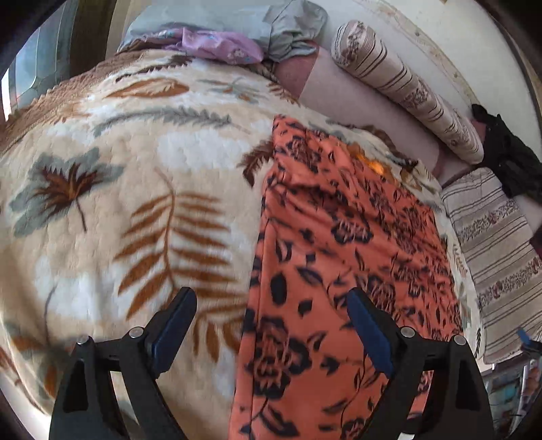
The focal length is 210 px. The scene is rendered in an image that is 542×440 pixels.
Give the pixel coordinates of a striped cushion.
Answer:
[498, 250]

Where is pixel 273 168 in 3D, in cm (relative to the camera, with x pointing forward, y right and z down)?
(26.8, 0.4, -8.6)

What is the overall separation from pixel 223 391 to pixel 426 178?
873 mm

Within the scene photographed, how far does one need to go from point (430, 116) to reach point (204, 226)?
0.75m

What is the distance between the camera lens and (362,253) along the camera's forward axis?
261mm

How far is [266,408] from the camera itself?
4.64 inches

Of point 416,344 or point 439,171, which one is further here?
point 439,171

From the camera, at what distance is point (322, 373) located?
0.495 ft

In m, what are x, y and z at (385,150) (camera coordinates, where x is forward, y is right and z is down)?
(0.577, 0.384, -0.275)

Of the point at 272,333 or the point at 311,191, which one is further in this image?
the point at 311,191

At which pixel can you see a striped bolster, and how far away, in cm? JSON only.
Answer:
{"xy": [406, 87], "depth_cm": 40.1}

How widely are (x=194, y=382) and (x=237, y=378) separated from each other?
0.107ft

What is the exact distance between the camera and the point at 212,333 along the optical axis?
0.14 metres

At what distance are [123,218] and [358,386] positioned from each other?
279 millimetres

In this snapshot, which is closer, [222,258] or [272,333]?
[272,333]

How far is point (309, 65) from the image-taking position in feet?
1.53

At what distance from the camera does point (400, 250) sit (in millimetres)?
276

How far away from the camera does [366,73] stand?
1.401 feet

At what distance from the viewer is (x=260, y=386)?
12.7 cm
